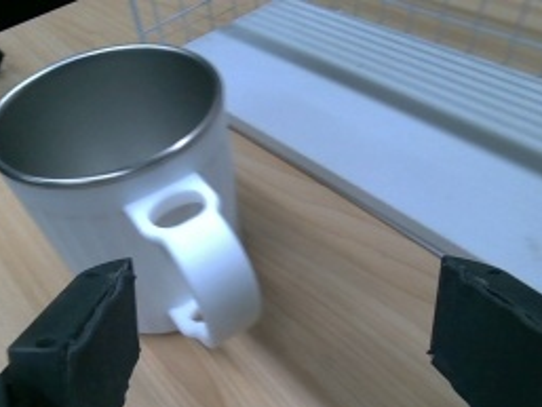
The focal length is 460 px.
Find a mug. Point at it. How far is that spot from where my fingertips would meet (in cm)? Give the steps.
Where the fingertips would meet: at (281, 288), depth ≈ 11.2 cm
Mug: at (127, 125), depth ≈ 19.3 cm
Forward = object depth − fingertip depth = 19.3 − 11.2 = 8.1 cm
Right of the fingertips ≈ -5.8 cm
Down from the fingertips ≈ -6.3 cm
Distance = √(forward² + right² + down²) = √(8.1² + (-5.8)² + (-6.3)²) = 11.8 cm
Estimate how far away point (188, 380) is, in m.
0.203
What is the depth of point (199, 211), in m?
0.161
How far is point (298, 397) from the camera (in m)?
0.193
